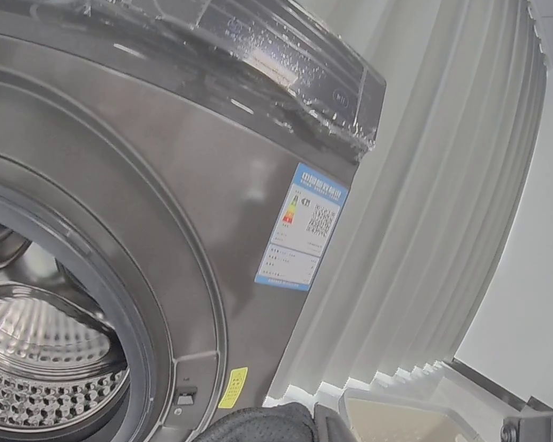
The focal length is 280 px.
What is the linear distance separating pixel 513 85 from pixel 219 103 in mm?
2005

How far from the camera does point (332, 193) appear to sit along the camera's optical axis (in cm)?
25.8

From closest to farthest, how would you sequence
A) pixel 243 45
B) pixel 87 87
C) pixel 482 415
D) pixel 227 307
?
pixel 87 87
pixel 243 45
pixel 227 307
pixel 482 415

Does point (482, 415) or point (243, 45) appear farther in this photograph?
point (482, 415)

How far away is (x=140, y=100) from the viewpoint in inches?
6.57

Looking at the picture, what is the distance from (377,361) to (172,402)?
1.241 m

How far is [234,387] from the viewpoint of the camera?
25.2cm

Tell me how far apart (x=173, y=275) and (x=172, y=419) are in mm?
162

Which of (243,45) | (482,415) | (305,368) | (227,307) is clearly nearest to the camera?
(243,45)

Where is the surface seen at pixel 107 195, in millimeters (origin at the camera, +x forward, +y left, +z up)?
(176, 115, 20)

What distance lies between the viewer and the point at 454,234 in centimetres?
126.1

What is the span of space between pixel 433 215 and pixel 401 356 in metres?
0.814

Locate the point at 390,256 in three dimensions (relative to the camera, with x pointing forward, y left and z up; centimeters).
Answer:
(107.0, -46.6, -14.0)

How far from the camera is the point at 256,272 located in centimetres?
23.7

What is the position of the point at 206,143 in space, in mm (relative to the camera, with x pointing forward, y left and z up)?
(194, 49, 55)

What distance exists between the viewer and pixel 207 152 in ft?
0.642

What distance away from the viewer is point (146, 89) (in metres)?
0.167

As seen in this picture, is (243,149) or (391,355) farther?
(391,355)

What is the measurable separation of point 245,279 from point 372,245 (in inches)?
31.84

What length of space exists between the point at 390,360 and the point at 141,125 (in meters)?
1.558

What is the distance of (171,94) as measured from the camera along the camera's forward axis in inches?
6.88

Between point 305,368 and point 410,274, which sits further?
point 410,274

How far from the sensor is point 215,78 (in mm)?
183
